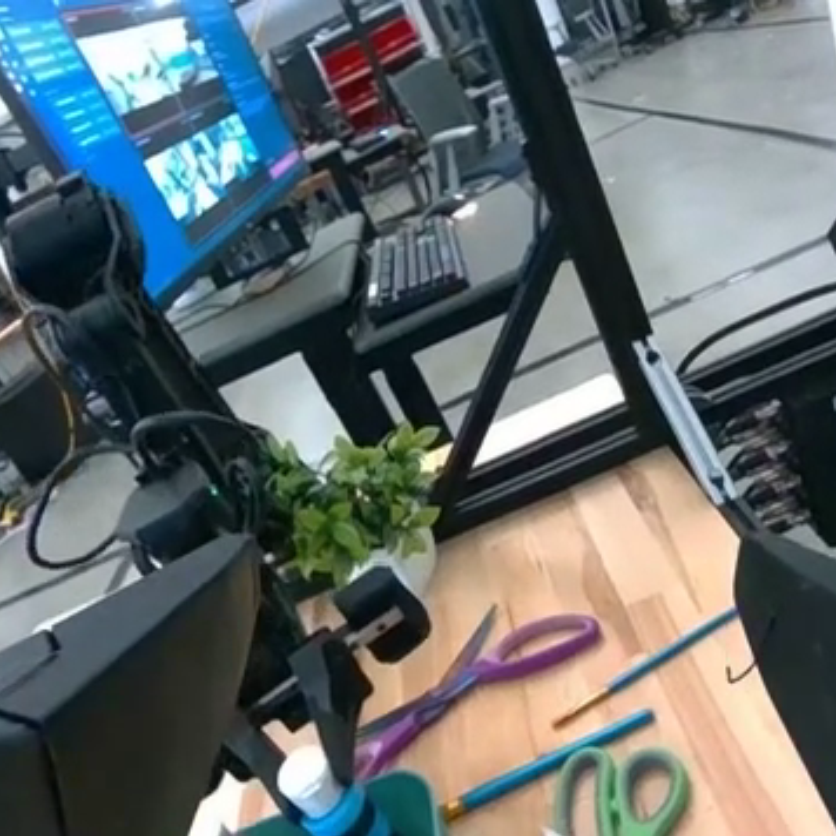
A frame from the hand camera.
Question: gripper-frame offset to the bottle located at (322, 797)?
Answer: 6.5cm left, 24.7cm down, 19.7cm forward

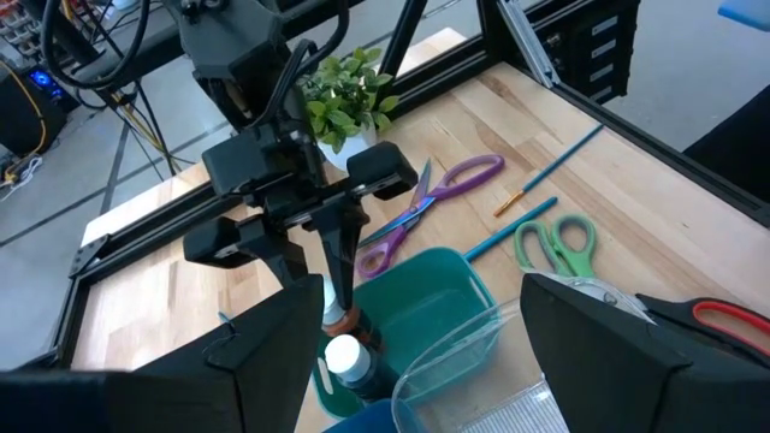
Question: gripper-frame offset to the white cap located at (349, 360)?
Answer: 3.7cm left, 12.3cm down, 11.8cm forward

